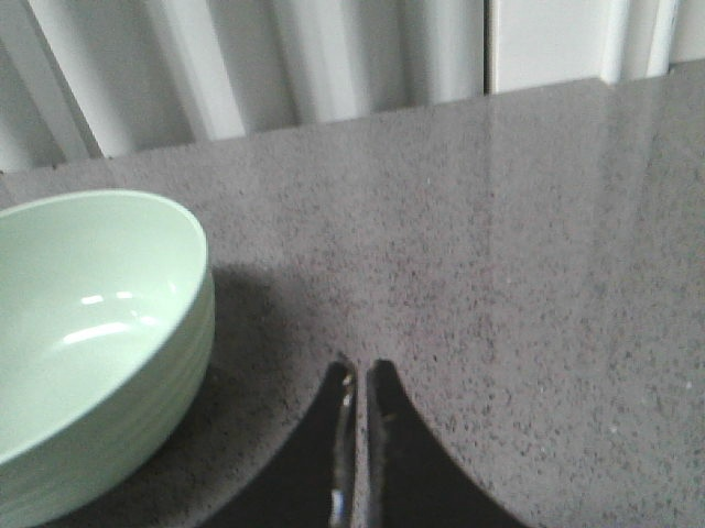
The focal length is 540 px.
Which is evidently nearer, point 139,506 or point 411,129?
point 139,506

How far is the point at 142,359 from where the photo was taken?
8.29 inches

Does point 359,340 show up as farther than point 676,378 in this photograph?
Yes

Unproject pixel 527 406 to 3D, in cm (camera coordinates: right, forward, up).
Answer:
(8.7, 27.7, -7.9)

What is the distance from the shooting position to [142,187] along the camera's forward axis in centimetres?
53.2

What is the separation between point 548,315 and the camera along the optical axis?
0.323 meters

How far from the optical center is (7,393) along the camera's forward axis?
1.037ft

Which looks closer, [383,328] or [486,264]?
[383,328]

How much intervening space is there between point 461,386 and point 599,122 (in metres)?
0.326

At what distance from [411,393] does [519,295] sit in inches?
3.90

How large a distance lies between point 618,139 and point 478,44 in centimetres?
17.4

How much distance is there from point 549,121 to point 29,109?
0.549 metres

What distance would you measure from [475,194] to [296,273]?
160 mm

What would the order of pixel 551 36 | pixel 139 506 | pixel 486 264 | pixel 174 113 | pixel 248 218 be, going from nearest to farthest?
pixel 139 506, pixel 486 264, pixel 248 218, pixel 551 36, pixel 174 113

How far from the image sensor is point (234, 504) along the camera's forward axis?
6.7 cm

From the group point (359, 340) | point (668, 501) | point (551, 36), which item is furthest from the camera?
point (551, 36)

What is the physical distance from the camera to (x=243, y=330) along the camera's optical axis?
1.155ft

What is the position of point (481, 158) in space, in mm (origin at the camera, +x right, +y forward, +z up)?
(111, 480, 83)

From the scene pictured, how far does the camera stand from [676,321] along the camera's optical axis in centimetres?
30.5

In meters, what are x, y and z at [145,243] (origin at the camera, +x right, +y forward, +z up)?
(-0.128, 0.330, 0.005)

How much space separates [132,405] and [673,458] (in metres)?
0.235

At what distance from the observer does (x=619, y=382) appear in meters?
0.280

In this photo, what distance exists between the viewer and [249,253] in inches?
16.51
